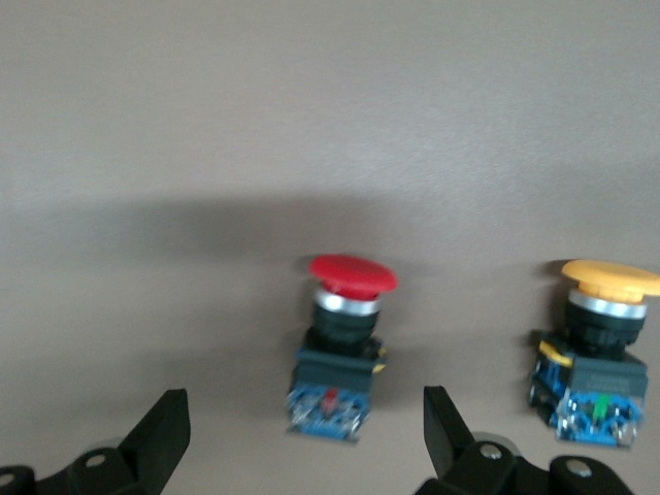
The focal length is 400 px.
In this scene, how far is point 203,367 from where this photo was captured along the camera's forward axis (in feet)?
0.654

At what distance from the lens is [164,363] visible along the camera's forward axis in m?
0.199

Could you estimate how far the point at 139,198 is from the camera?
0.615 ft

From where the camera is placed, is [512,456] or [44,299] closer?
[512,456]

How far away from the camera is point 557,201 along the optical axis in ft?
0.612

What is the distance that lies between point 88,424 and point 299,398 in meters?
0.119

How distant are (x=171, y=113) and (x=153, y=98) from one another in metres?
0.011

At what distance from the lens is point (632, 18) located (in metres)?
0.175

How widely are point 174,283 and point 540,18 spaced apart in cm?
20.7

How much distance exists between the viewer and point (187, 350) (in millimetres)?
198

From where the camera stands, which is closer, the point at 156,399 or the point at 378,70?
the point at 378,70

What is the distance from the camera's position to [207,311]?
0.195 m

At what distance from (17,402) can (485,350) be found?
23.9 centimetres

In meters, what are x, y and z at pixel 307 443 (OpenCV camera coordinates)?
(-0.013, 0.101, 0.205)

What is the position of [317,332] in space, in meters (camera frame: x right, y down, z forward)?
(-0.007, 0.037, 0.175)

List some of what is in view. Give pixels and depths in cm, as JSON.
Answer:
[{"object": "orange-yellow cap", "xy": [611, 278], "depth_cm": 16.5}]

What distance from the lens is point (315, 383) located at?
171 mm

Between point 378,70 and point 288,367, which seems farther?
point 288,367
